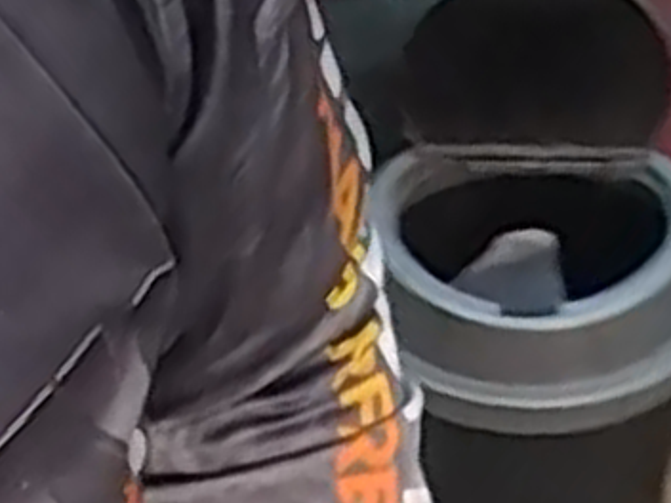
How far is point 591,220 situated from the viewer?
1.52 m

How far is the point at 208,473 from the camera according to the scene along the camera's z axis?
452mm

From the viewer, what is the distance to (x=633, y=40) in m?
1.36

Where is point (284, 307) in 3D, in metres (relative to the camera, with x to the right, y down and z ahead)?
(-0.014, 0.016, 0.412)

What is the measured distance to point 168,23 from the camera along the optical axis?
26.1cm

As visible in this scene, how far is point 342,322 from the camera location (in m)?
0.46

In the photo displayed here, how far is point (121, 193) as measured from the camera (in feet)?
0.86

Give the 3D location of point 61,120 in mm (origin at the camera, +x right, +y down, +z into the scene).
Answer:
(-45, -21, 245)

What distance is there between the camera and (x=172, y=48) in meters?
0.27

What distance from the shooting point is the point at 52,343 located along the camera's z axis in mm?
258

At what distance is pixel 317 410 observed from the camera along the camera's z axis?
1.494 ft
